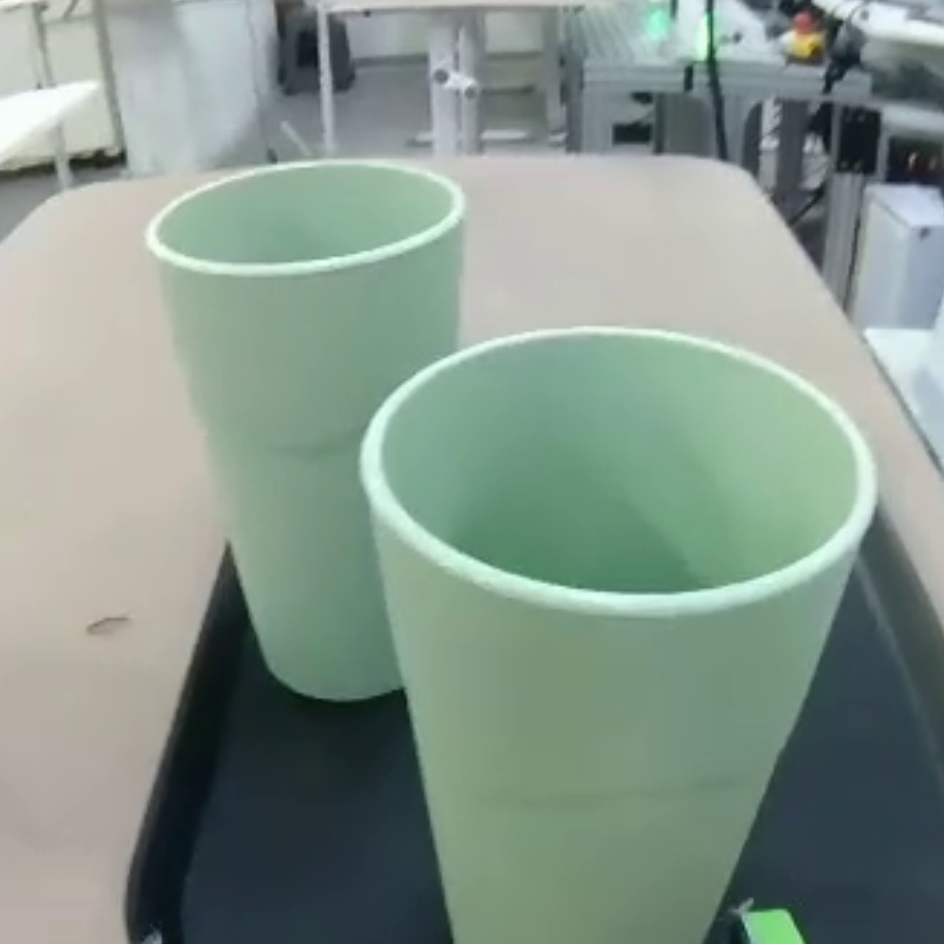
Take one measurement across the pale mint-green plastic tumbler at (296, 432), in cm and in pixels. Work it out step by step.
True size ≈ 16.9 cm
Endpoints: (285, 683), (308, 164)
Size in the image = √((308 - 285)² + (683 - 164)²) = 520 px
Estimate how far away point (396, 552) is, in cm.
16.1
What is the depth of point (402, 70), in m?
4.03
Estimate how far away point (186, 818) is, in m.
0.31
